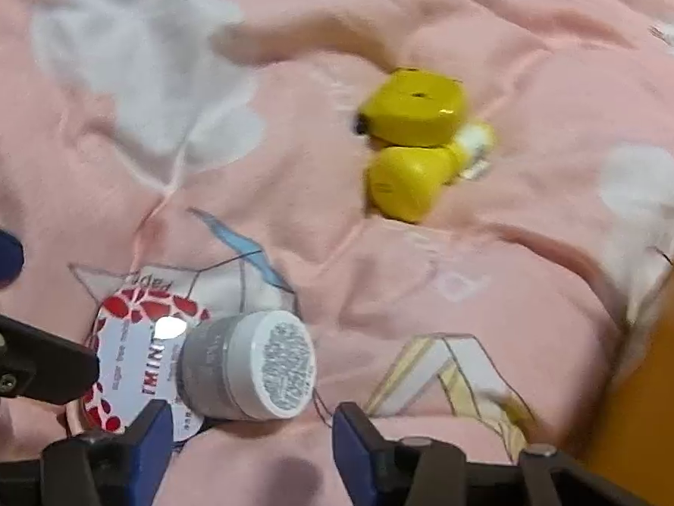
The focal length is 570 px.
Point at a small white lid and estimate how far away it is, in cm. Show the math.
Pixel: (270, 355)
Opposite edges: (270, 310), (270, 419)
Size in the image = 419 − 310 = 109 px
Actual size ≈ 3.8 cm
Depth = focal length × actual size / size in the image = 570 × 3.8 / 109 = 19.9 cm
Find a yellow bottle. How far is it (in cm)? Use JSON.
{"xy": [417, 108], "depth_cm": 27.5}
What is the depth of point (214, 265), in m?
0.239
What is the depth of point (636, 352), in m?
0.222
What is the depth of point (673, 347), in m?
0.176
